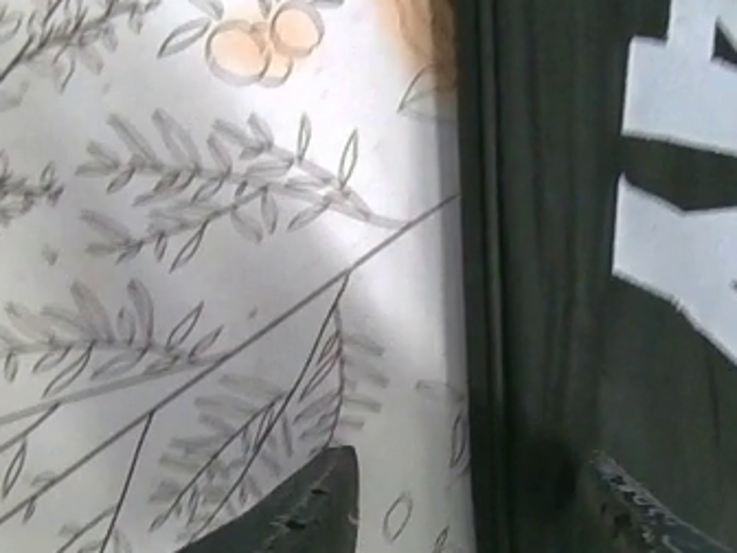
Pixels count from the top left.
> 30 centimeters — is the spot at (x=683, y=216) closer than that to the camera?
yes
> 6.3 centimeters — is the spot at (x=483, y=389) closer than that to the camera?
no
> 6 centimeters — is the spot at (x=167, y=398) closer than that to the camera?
no
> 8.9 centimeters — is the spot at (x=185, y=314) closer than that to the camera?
no
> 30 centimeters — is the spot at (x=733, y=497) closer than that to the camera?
yes
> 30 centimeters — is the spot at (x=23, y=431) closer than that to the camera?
yes
